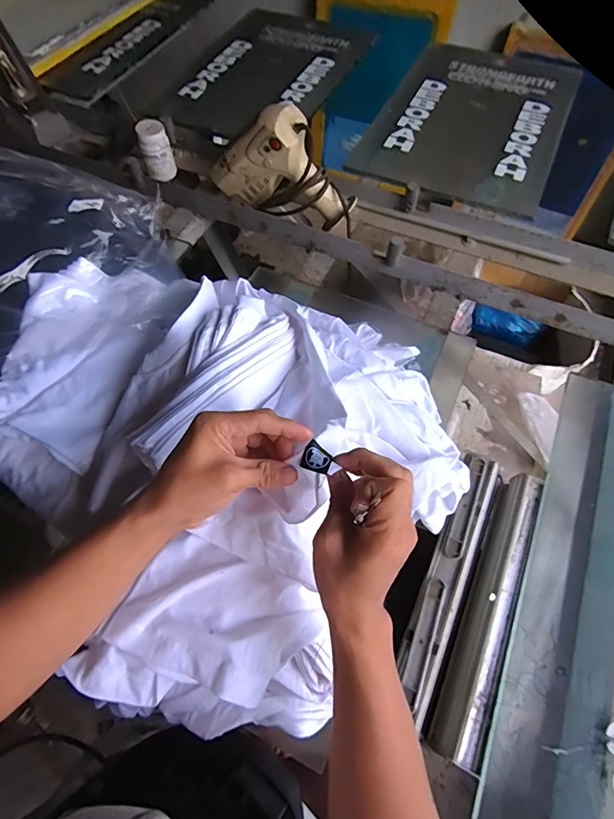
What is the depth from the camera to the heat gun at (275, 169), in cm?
77.0
